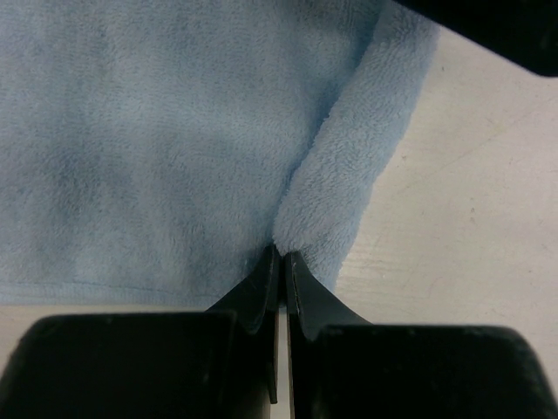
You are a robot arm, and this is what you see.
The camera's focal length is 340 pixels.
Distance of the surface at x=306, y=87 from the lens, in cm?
14.7 cm.

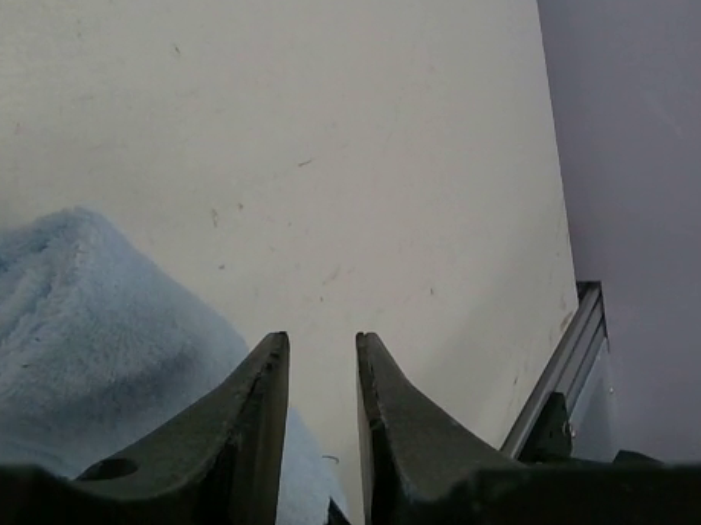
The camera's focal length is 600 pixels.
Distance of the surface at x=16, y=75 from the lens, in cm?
17.6 cm.

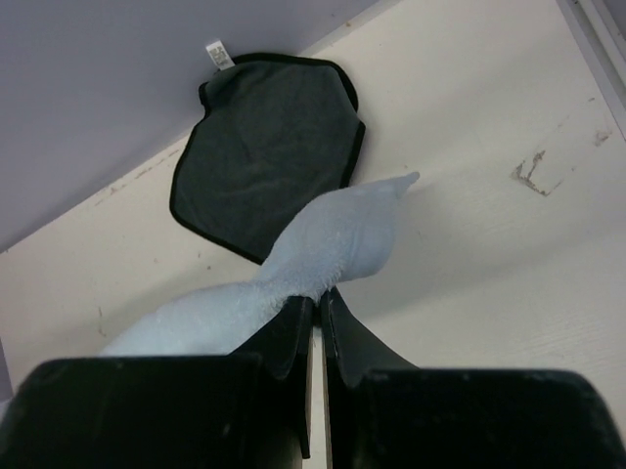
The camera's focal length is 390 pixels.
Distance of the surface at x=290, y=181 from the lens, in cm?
52.1 cm.

